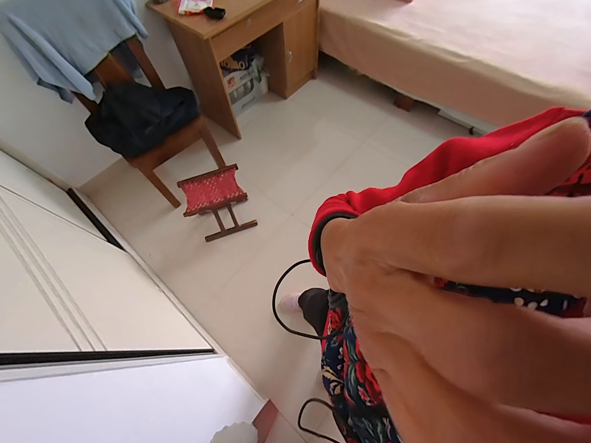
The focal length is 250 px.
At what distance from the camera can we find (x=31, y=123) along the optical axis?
1270mm

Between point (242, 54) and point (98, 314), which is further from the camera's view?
point (242, 54)

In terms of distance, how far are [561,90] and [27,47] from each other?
2.648 m

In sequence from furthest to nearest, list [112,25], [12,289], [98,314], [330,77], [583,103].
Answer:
[330,77] > [583,103] > [112,25] > [98,314] > [12,289]

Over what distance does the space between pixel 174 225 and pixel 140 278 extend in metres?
0.490

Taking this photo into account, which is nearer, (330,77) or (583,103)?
(583,103)

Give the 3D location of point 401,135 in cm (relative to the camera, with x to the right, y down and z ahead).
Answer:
(78.4, -63.2, 187.7)

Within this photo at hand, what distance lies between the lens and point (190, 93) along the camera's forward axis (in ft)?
4.654

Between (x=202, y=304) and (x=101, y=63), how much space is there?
4.310 feet

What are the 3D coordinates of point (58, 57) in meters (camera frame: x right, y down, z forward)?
(-1.053, -0.729, 1.128)

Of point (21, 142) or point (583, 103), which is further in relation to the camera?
point (583, 103)

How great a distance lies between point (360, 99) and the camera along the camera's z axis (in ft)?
6.669

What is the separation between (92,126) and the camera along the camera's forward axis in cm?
127.4

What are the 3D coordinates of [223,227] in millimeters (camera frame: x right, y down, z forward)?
(-426, 37, 1500)

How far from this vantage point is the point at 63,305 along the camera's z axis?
541 millimetres

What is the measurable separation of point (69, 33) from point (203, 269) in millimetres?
1234

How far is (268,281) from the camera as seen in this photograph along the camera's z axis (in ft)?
5.050

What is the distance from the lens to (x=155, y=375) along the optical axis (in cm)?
60.3

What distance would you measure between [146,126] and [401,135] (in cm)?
165.5

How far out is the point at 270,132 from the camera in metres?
2.183

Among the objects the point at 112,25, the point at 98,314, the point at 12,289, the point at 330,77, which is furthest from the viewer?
the point at 330,77

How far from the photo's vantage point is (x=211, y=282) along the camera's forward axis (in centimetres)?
143.0

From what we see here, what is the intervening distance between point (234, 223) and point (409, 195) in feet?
4.715
